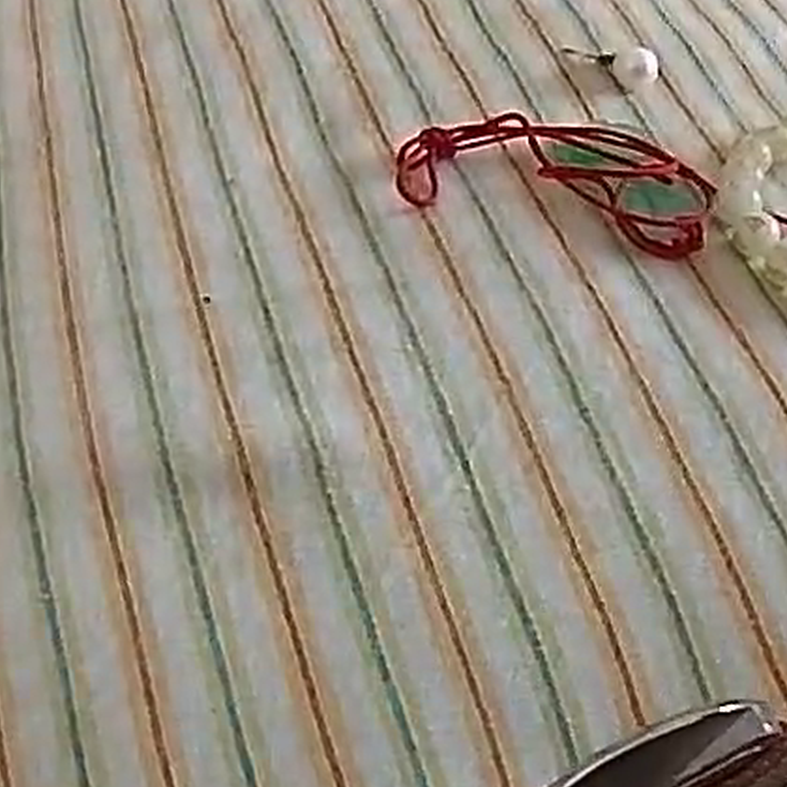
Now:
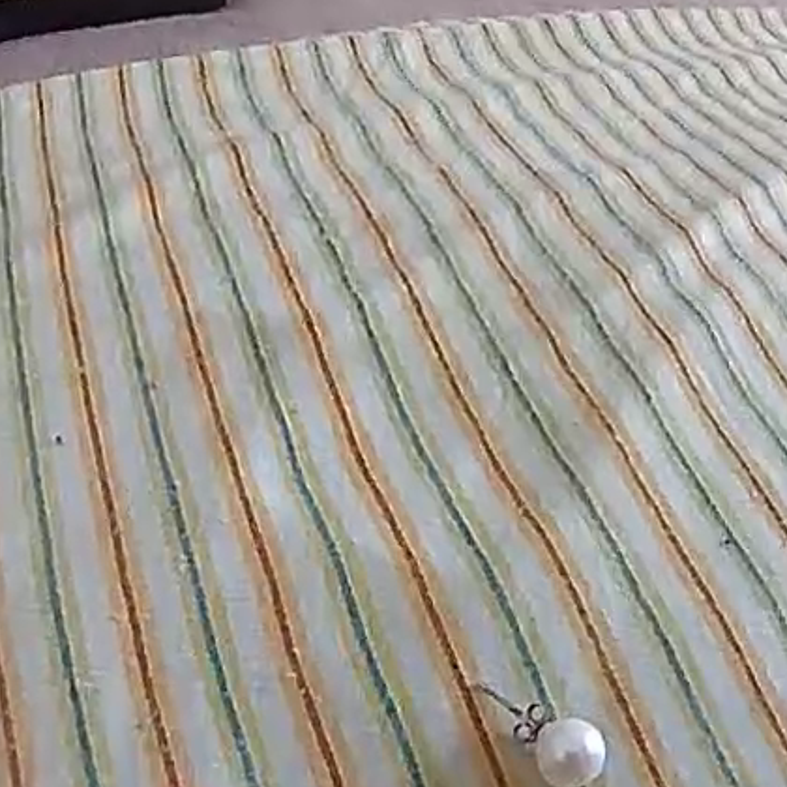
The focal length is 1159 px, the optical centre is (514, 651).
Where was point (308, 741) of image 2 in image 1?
[449, 72]
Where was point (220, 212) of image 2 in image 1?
out of view
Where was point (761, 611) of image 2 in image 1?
[753, 39]
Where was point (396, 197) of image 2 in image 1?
out of view
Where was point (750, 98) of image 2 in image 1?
out of view
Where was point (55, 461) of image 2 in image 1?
out of view
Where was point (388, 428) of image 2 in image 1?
out of view
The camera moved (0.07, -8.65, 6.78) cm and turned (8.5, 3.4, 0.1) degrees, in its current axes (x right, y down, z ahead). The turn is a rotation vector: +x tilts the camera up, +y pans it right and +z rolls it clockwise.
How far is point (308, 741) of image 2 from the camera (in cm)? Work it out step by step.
Same point in image 1: (449, 72)
Lens distortion: too large to triangulate
Estimated depth ~ 13.7 cm
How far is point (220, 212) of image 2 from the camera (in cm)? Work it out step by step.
Same point in image 1: out of view, so can't triangulate
Estimated depth ~ 20.0 cm
